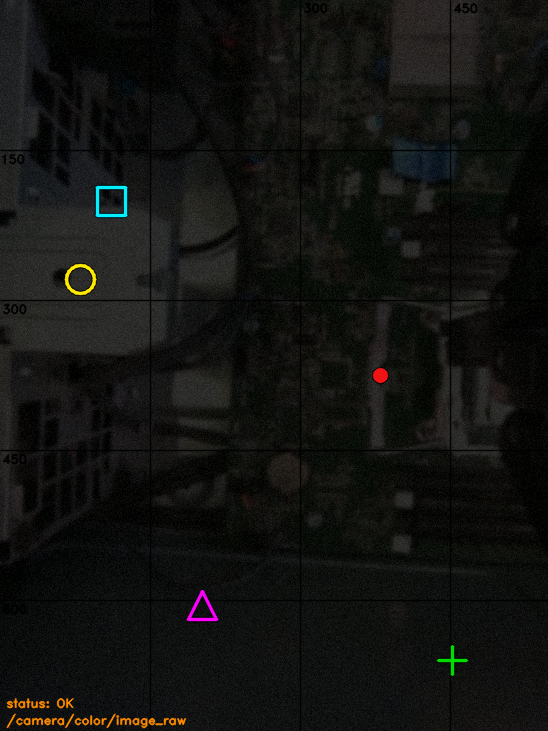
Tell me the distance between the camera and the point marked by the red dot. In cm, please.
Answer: 22.3 centimeters
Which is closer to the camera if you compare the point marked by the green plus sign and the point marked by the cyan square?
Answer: The point marked by the green plus sign
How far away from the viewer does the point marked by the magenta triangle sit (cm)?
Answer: 17.8 centimeters
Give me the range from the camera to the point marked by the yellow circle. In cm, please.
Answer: 14.7 centimeters
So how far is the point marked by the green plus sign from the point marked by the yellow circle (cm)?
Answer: 17.7 centimeters
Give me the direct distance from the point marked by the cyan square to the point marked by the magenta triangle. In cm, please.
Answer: 18.9 centimeters
